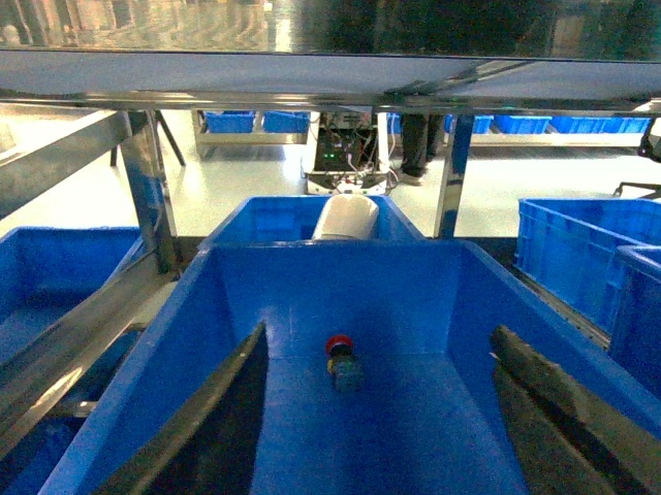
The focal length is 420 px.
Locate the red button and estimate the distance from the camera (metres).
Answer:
(339, 350), 0.572 metres

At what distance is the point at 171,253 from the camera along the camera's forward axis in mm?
967

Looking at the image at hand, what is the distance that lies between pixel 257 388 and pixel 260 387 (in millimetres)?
11

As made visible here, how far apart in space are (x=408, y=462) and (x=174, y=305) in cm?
28.8

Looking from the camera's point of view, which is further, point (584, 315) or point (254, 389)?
point (584, 315)

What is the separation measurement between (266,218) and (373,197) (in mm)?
255

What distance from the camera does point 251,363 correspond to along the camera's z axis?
3.53 inches

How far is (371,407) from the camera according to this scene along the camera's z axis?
503mm

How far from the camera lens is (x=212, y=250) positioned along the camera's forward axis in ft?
1.74

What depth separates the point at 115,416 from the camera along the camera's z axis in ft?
0.82

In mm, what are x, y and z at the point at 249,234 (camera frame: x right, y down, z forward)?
(-192, -47, 889)

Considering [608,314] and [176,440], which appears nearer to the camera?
[176,440]

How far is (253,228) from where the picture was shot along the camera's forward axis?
0.95 m

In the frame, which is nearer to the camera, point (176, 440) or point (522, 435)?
point (176, 440)

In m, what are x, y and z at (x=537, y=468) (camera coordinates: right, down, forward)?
(0.040, 0.043, 0.083)

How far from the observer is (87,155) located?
698 mm

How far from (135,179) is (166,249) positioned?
0.17 metres

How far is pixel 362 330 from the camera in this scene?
0.58 meters
